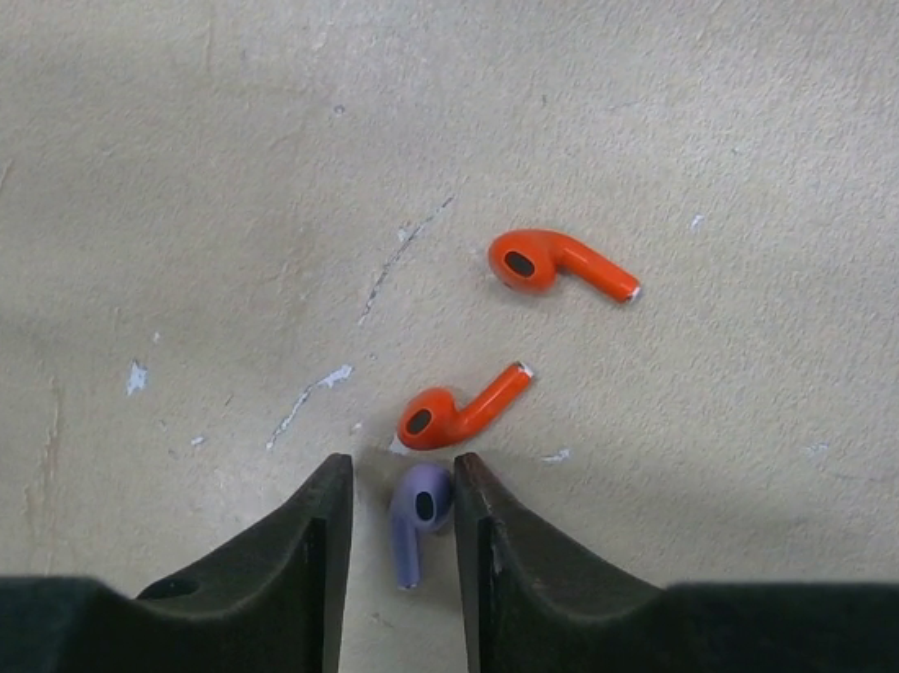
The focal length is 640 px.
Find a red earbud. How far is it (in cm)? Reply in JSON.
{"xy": [525, 257], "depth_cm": 12.9}
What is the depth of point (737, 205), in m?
0.134
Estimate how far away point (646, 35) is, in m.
0.133
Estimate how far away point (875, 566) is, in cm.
13.9
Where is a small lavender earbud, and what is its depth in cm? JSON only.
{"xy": [420, 505], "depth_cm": 15.2}
